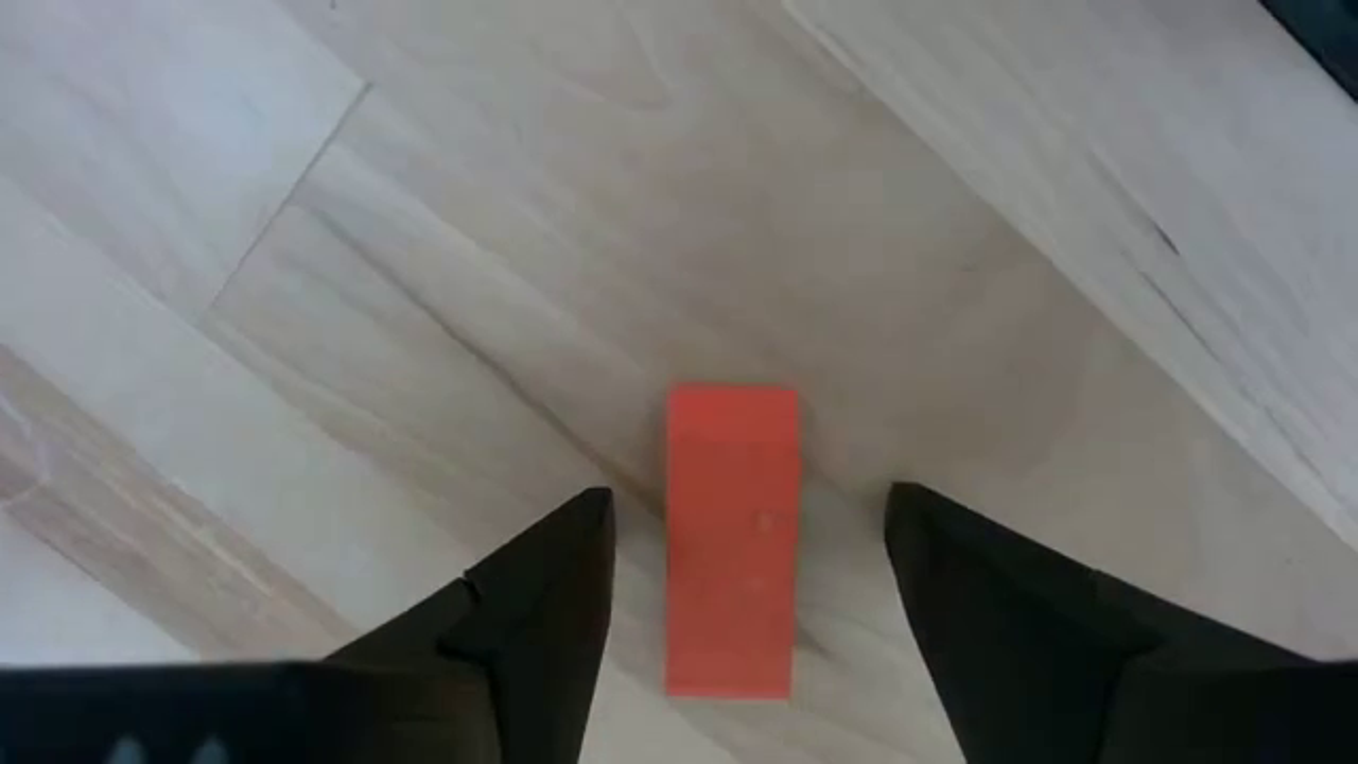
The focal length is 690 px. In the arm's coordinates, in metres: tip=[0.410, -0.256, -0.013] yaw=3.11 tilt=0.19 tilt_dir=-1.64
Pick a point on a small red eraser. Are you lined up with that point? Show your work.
Small red eraser: at (730, 540)
Going straight down, the gripper lands at: (748, 508)
Error right in the image: about -0.004 m
Error up in the image: about 0.003 m
Image right, in the arm's axes = (cos(yaw), sin(yaw)) = (cos(3.11), sin(3.11)) = (-1.000, 0.032)
Image up, in the arm's axes = (-sin(yaw), cos(yaw)) = (-0.032, -1.000)
Move = error right * image right + error up * image up = -0.004 * (-1.000, 0.032) + 0.003 * (-0.032, -1.000) = (0.004, -0.003) m
Goal = tip + move = (0.410, -0.256) + (0.004, -0.003) = (0.414, -0.259) m
Length of the move = sqrt(0.004^2 + (-0.003)^2) = 0.005 m
Lined up (within 0.02 m)? 0.005 < 0.02, so yes
